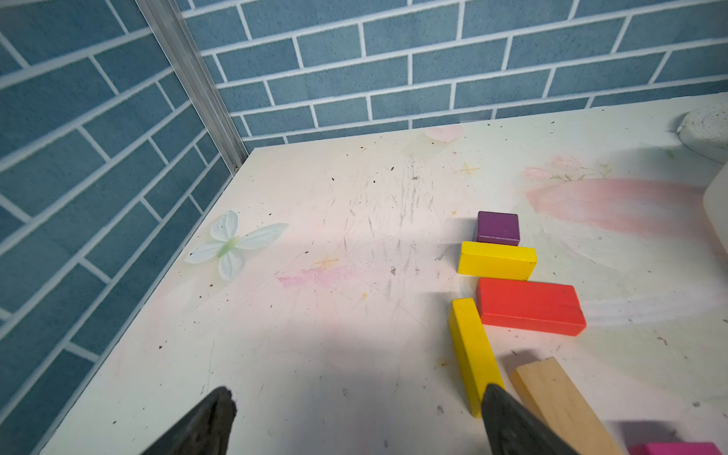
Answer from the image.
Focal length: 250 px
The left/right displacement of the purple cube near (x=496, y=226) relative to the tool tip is 0.115 m right.
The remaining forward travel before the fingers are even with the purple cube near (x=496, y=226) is 0.128 m.
